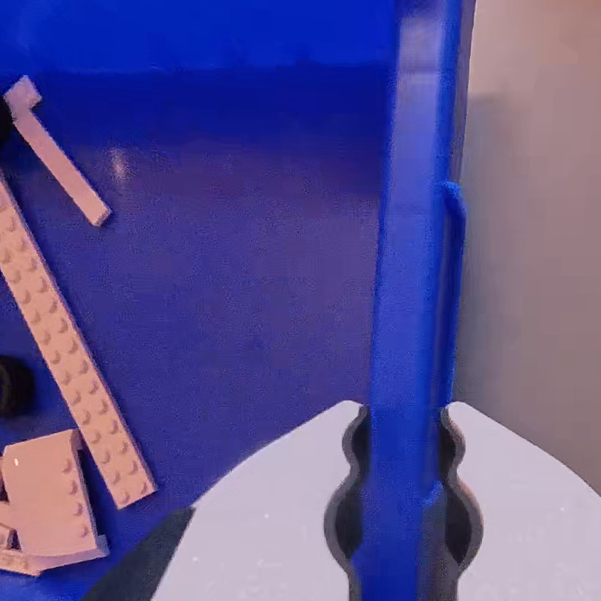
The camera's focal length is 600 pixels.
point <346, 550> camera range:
9.8 cm.
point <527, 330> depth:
18.3 cm.
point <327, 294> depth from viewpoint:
20.6 cm.
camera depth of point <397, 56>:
15.4 cm.
